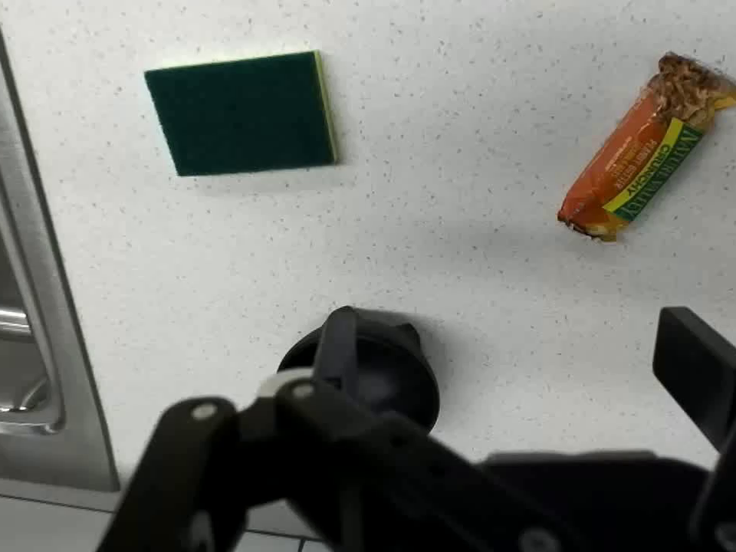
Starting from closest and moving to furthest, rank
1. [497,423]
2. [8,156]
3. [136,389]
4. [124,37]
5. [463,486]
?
[463,486], [124,37], [8,156], [497,423], [136,389]

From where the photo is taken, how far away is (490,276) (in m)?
0.413

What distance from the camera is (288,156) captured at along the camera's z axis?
1.216 ft

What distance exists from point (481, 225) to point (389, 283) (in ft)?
0.279

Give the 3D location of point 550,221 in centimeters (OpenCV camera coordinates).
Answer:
(12.8, -3.8, 38.3)

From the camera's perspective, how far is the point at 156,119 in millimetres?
392

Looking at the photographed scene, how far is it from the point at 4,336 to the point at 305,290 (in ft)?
1.369

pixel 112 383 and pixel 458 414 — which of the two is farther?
pixel 112 383

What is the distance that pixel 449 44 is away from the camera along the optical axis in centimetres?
33.6

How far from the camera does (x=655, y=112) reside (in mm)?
311

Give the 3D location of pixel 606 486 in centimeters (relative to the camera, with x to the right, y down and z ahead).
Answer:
(3.7, 3.3, 8.6)

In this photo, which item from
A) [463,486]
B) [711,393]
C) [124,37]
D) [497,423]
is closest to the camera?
[463,486]

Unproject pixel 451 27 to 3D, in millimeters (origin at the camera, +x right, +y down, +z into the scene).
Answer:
(50, -149, 331)

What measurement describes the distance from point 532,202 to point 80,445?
50.8 cm

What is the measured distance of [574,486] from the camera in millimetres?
87

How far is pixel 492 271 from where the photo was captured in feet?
1.348

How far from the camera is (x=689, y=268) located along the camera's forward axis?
0.385 metres

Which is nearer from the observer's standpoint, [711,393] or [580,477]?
[580,477]

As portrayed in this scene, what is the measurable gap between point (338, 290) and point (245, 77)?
171 millimetres

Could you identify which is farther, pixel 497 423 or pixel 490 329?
pixel 497 423

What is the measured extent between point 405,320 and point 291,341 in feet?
0.328

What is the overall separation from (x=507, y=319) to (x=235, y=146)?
23.6cm

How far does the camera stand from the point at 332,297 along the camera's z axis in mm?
446
